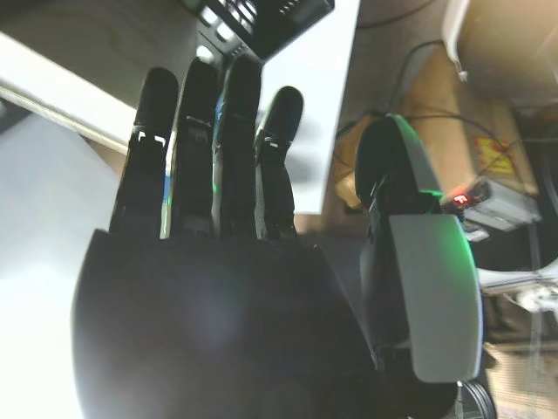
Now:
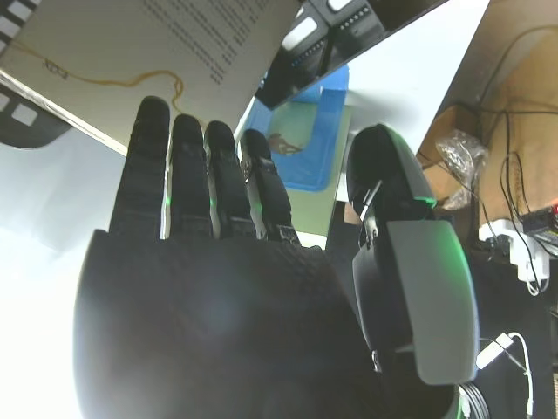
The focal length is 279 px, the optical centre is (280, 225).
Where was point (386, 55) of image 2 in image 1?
[283, 76]
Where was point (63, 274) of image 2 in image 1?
out of view
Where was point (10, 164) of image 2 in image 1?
out of view
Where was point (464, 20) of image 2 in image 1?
[340, 45]
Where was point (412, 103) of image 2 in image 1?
[315, 116]
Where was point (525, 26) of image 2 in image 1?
[417, 43]
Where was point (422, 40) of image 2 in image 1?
[310, 62]
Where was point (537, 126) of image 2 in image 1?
[435, 128]
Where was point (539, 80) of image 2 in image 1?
[433, 89]
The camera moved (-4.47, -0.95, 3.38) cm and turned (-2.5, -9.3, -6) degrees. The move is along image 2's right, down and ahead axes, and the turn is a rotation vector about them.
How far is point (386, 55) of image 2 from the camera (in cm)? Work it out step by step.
Match in image 1: (283, 76)
Lens distortion: too large to triangulate
Depth ≈ 33.8 cm
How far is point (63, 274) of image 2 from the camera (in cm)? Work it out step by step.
Match in image 1: out of view, so can't triangulate
Depth ≈ 33.5 cm
